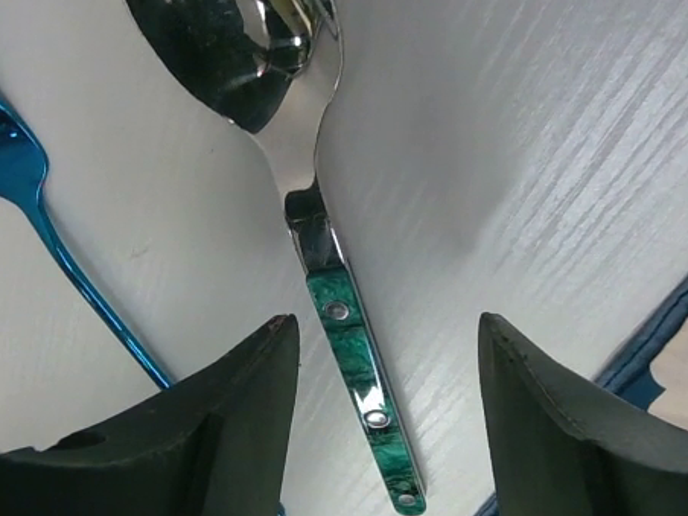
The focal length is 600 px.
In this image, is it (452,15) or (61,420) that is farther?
(61,420)

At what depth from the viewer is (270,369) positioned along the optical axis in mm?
117

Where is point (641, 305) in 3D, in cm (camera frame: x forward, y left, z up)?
(15.9, -8.3, -1.3)

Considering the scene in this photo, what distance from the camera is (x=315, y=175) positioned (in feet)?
0.49

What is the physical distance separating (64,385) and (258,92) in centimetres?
14.4

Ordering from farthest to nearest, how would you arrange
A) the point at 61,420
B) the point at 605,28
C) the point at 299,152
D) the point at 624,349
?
the point at 61,420
the point at 624,349
the point at 299,152
the point at 605,28

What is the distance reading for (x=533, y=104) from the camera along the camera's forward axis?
0.13m

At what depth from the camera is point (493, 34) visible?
0.13 meters

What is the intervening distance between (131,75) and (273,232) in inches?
2.04

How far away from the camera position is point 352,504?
0.752 ft

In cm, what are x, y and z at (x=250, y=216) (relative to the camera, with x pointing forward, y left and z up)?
(16.2, 2.5, 1.1)

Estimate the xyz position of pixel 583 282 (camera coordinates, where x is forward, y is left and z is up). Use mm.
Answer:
(158, -65, -7)

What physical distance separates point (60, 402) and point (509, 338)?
0.17m

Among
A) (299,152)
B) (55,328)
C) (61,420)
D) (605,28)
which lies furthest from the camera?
(61,420)

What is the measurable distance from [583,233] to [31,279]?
16.2cm

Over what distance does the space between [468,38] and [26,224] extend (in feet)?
0.43

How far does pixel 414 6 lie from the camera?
12.6 centimetres

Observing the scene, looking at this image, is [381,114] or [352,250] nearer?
[381,114]

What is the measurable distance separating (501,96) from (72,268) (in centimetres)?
12.9

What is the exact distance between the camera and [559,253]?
0.15 metres

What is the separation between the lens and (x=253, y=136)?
0.477 ft

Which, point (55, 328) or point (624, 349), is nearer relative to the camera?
point (624, 349)

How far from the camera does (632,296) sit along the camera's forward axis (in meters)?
0.16
